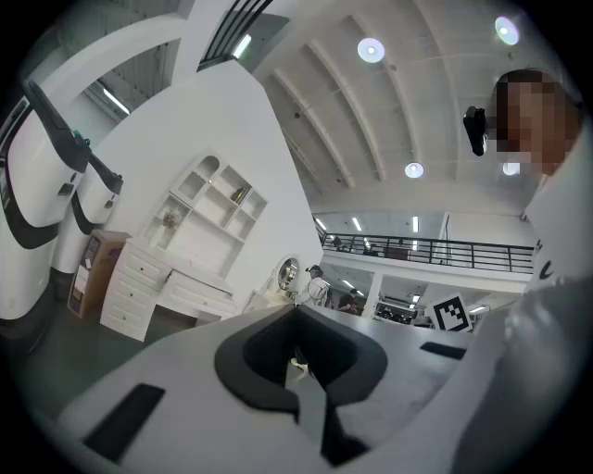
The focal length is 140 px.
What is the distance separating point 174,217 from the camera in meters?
1.023

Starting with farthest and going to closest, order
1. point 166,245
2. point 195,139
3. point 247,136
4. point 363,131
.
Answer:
point 363,131, point 247,136, point 195,139, point 166,245

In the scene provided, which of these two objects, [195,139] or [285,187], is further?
[285,187]

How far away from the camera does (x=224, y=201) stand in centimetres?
159.9

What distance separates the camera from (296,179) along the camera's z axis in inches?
100.05

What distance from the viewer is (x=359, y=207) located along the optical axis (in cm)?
581.6

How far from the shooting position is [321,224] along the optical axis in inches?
298.57

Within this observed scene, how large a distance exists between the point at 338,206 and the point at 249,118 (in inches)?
214.90

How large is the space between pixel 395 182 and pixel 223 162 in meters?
6.554

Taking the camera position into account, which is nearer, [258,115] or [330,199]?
[258,115]

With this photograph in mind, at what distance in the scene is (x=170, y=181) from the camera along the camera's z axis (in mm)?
1181

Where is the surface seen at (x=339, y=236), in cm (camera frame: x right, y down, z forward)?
(200.1, -1.7, 622.4)

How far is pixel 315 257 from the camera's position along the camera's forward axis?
3083 millimetres

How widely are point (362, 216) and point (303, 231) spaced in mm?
4581

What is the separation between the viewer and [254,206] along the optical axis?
77.64 inches

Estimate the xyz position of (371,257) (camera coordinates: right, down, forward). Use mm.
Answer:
(2471, 688, 4249)

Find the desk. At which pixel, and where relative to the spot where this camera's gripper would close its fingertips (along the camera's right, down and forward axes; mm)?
(168, 279), offset (-836, 222, 595)

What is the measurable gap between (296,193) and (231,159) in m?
1.294
